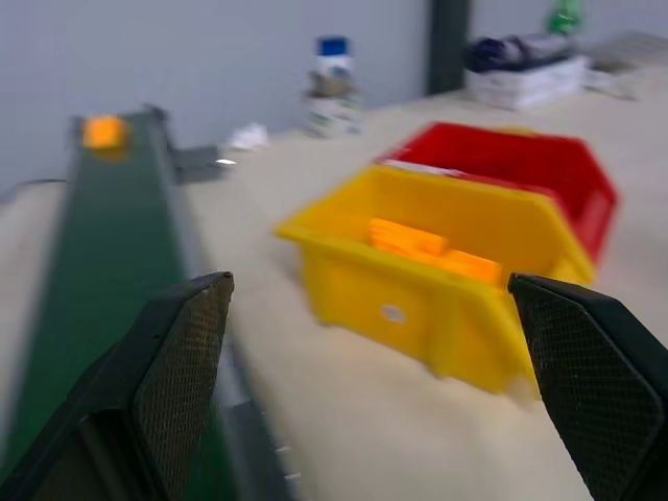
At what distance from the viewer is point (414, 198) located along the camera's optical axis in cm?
32.5

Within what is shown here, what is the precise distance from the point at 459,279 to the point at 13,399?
20.6cm

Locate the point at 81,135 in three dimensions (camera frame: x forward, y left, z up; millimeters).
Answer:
(535, 333, 155)

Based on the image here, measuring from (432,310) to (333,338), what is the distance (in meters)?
0.09

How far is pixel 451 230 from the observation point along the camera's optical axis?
0.32 m

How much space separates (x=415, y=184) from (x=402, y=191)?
0.01 m

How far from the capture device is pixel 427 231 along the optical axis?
0.33 meters

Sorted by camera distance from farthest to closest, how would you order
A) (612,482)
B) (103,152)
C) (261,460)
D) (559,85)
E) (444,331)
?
(559,85) > (103,152) > (444,331) > (261,460) > (612,482)

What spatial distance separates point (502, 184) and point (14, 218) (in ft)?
1.77

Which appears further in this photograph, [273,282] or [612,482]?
[273,282]

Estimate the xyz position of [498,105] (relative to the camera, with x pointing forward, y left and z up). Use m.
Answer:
(0.691, -0.272, 0.248)

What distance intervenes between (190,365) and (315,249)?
7.03 inches

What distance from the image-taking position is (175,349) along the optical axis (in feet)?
0.23

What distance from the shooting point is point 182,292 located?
81 mm

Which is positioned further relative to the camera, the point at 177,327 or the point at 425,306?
the point at 425,306

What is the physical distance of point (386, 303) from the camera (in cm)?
24.6

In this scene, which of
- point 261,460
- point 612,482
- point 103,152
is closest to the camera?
point 612,482

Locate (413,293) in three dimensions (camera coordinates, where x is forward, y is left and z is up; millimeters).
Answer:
(226, -42, -22)

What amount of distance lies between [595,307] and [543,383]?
24 mm

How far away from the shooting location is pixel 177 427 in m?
0.07

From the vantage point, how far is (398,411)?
23.1 cm

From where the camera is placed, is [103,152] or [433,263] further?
[103,152]

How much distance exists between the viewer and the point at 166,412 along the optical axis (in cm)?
6.4
